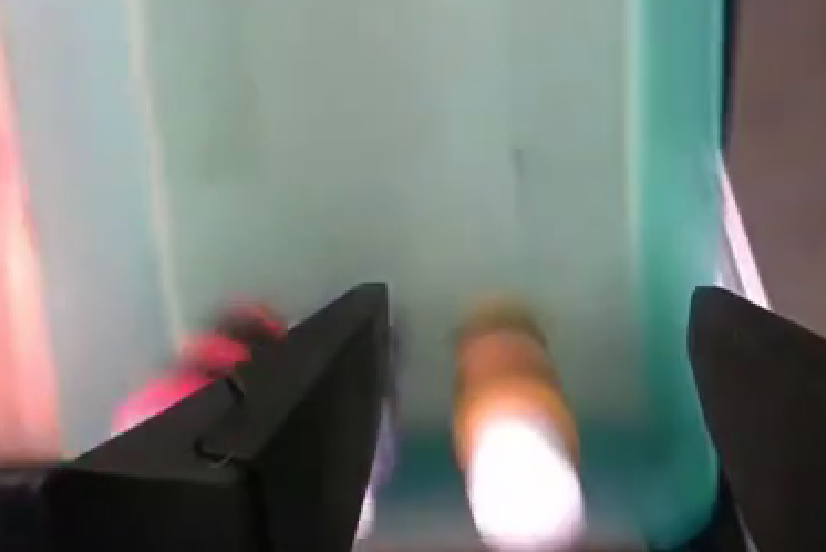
Input: Gripper needs to face the orange-yellow bottle seen at (508, 426). What's the shift across and up/down in inches? Answer in JSON. Use signs: + is right and up.
Output: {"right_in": 0.0, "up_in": -2.6}
Input: Would the hand remain short of the orange-yellow bottle seen at (508, 426) following a 1.4 inches forward move along its axis? Answer in JSON.
Output: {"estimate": true}
